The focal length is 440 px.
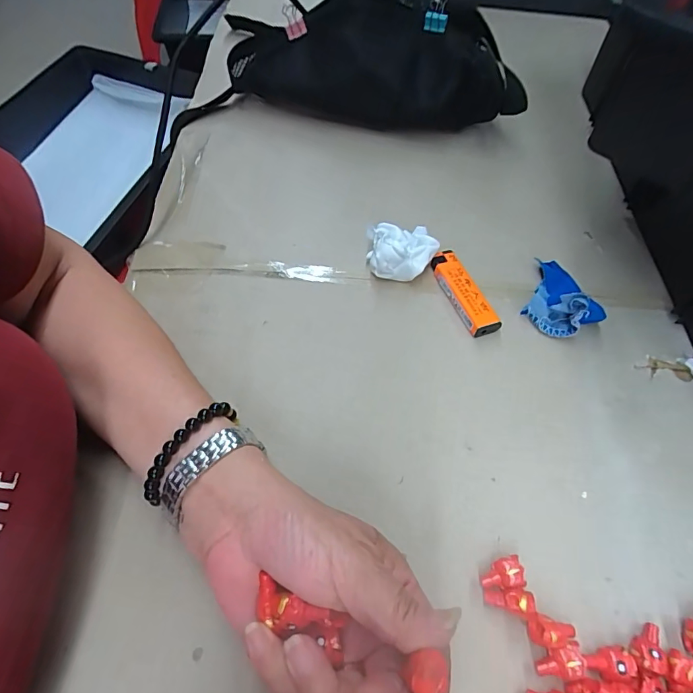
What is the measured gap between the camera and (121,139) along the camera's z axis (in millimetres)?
886

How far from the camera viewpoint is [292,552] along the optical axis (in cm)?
19.7

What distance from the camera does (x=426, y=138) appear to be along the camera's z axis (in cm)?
47.3

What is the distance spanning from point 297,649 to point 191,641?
0.283ft

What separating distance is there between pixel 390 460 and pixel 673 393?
0.738ft

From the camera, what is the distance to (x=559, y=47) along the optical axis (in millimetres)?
646

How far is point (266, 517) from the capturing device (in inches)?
8.24

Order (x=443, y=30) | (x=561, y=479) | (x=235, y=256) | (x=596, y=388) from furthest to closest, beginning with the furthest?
(x=443, y=30) > (x=235, y=256) > (x=596, y=388) > (x=561, y=479)

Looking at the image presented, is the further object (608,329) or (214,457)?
(608,329)

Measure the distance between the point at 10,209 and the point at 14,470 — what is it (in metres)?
0.141

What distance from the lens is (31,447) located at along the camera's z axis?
20.5cm

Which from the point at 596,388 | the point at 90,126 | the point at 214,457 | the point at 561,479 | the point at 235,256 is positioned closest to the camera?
the point at 214,457

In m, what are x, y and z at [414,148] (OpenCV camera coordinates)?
(0.072, -0.211, 0.473)

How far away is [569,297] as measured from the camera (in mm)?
324

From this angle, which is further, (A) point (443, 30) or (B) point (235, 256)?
(A) point (443, 30)

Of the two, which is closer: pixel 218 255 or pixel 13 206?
pixel 13 206

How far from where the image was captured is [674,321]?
0.358 m

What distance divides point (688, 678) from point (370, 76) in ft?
1.583

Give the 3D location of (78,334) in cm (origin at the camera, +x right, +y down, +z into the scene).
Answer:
(-16.6, -0.8, 27.5)

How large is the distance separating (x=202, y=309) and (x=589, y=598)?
324 millimetres

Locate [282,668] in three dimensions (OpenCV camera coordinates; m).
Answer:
(-0.027, 0.139, 0.191)

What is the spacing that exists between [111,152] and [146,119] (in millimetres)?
122

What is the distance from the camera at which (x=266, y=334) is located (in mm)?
334
